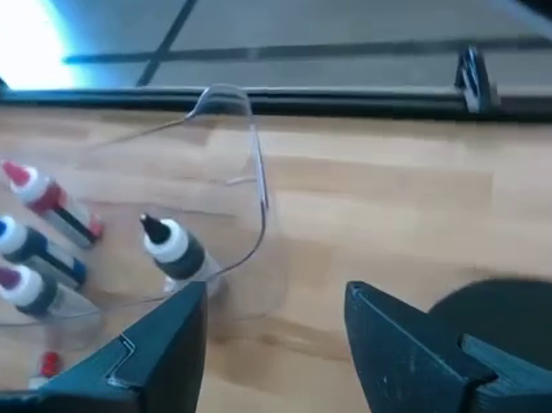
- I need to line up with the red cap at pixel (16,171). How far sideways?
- 8.1 in left
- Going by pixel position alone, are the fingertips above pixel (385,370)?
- Yes
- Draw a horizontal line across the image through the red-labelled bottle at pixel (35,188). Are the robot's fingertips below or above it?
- Below
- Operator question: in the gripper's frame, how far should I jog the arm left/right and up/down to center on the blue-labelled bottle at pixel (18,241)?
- 7.7 in left, 2.8 in down
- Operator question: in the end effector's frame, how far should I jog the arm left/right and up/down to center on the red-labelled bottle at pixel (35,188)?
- 7.6 in left, 1.4 in down
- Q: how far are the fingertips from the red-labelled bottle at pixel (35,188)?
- Approximately 12.8 in
